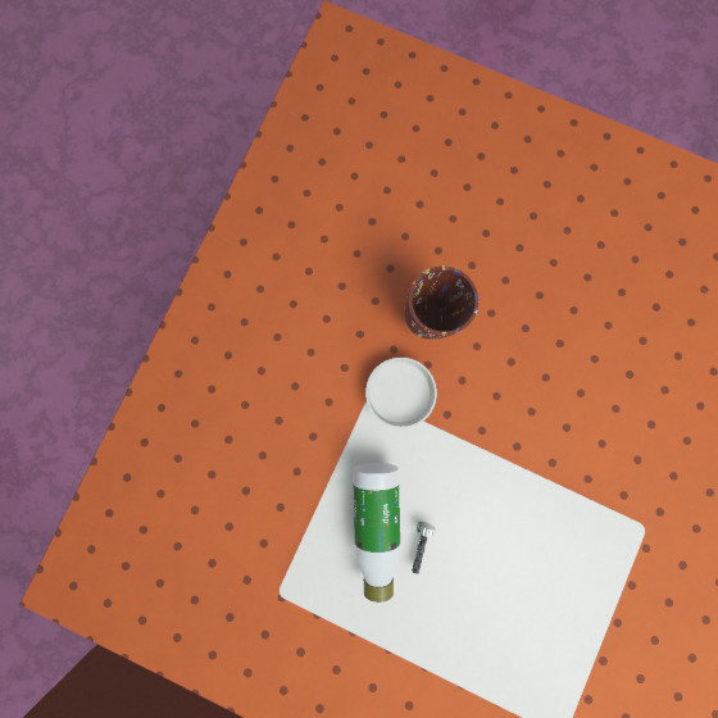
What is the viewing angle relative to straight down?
4°
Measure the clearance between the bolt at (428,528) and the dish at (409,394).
3.9 in
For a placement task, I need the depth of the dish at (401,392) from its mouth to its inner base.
0.6 in
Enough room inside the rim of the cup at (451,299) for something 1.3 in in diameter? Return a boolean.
true
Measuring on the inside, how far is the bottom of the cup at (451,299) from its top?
3.2 in
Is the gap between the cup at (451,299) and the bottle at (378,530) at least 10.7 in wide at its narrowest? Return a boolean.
false
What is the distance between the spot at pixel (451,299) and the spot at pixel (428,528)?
9.3 in
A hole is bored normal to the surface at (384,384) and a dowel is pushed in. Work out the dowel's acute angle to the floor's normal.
0°
